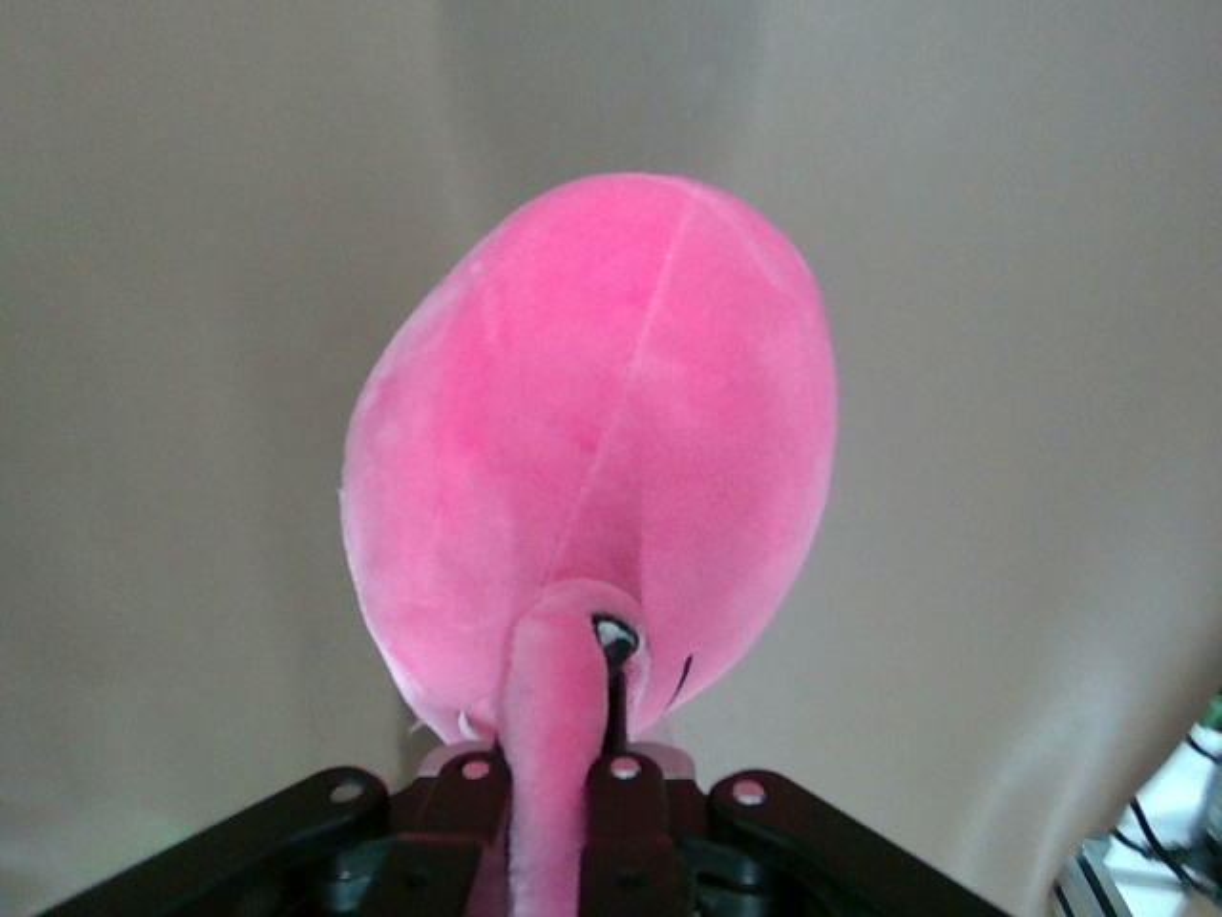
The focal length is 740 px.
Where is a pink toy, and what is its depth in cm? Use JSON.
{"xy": [592, 434], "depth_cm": 17.3}
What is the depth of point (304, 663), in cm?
59.2
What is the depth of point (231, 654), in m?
0.595
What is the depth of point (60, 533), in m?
0.560
